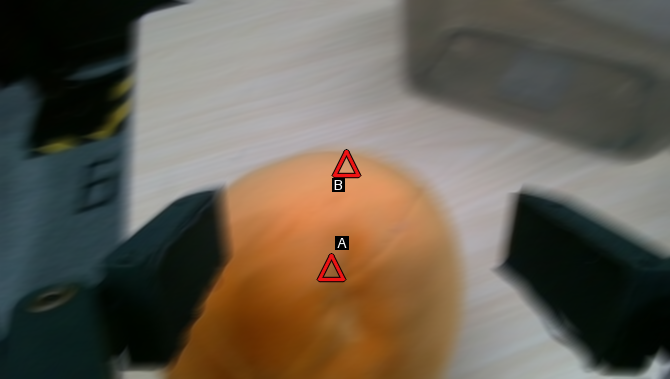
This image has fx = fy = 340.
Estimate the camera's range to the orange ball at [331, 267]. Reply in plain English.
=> About 11.4 cm.
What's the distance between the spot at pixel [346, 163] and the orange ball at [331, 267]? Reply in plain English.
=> About 4.6 cm apart.
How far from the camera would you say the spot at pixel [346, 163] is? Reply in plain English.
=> About 14.2 cm.
